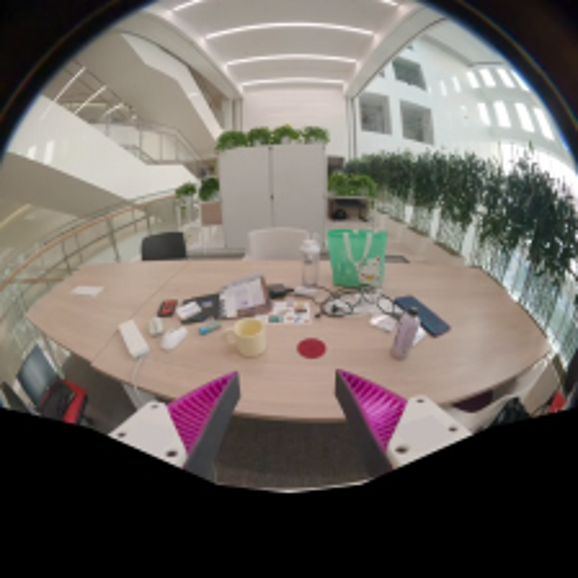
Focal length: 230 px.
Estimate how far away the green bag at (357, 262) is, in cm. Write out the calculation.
Physical size: about 24.9 cm
Edge pixels: (357, 230), (357, 285)
Apparent size = 285 - 230 = 55 px
Distance from the camera = focal length * physical size / apparent size = 230 * 24.9 / 55 = 104.1 cm
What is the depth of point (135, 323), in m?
0.777
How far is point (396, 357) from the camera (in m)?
0.622
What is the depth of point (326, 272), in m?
1.204
